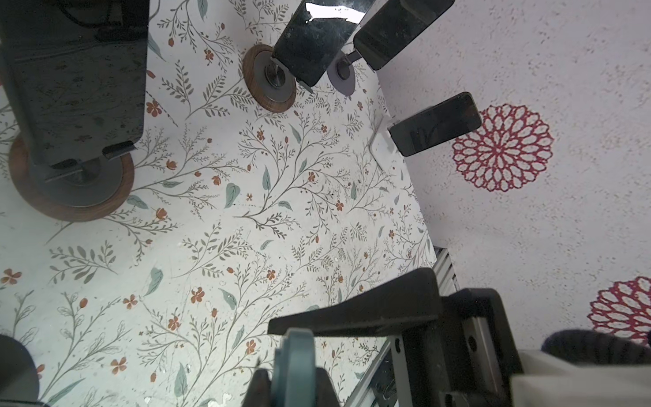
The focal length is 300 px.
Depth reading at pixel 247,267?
0.371 m
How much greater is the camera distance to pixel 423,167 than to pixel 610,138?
0.204 m
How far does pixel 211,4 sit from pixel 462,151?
0.563 m
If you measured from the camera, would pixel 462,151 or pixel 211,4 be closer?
pixel 211,4
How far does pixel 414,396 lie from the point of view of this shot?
0.152 m
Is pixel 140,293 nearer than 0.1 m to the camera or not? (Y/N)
N
